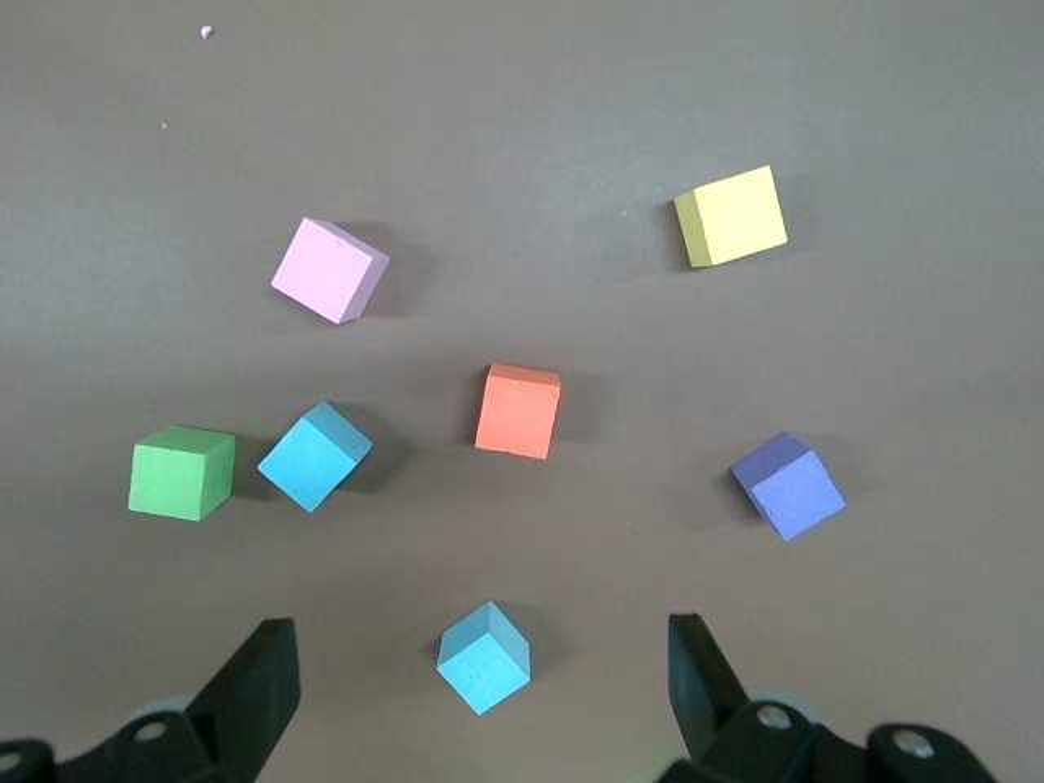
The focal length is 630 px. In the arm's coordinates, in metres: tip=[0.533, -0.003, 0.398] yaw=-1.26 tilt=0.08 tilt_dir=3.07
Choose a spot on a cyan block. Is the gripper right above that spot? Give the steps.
Cyan block: at (482, 656)
Where the gripper would land: (520, 387)
Gap right in the image: about -0.038 m
Gap up in the image: about -0.246 m
Image right, in the arm's axes = (cos(yaw), sin(yaw)) = (cos(-1.26), sin(-1.26)) = (0.306, -0.952)
Image up, in the arm's axes = (-sin(yaw), cos(yaw)) = (0.952, 0.306)
Move = gap right * image right + gap up * image up = -0.038 * (0.306, -0.952) + (-0.246) * (0.952, 0.306) = (-0.246, -0.039) m
Target = tip + move = (0.533, -0.003) + (-0.246, -0.039) = (0.287, -0.042) m
Distance to move = sqrt((-0.246)^2 + (-0.039)^2) = 0.249 m
Lined up (within 0.02 m)? 0.249 >= 0.02, so no
